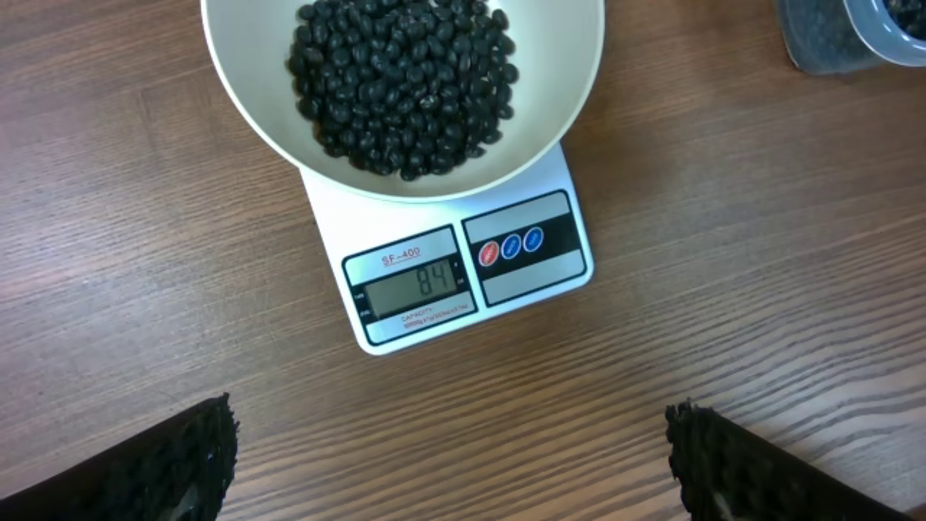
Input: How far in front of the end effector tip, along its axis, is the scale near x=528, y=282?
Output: 7.2 in
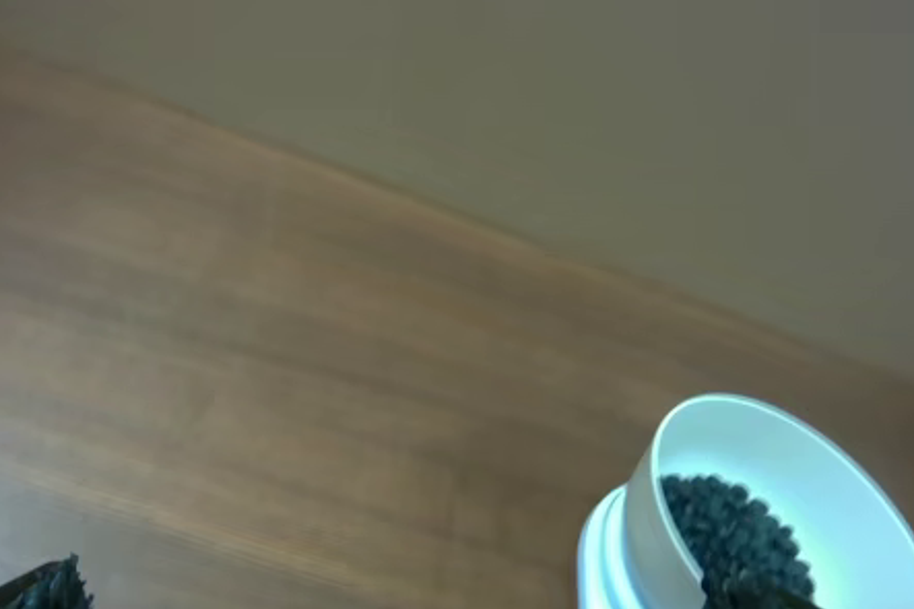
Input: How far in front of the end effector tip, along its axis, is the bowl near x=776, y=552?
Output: 9.2 in
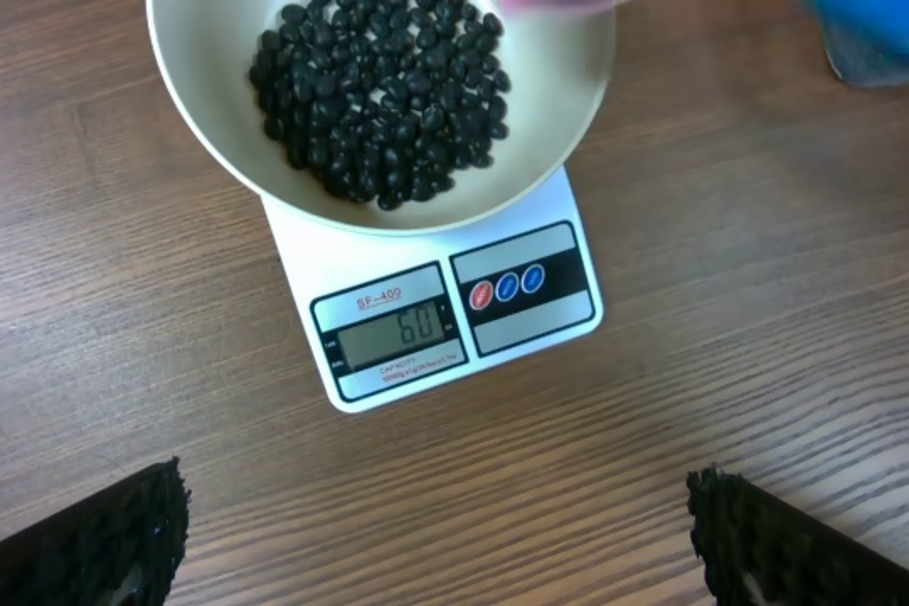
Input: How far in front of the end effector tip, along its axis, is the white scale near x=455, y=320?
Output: 7.1 in
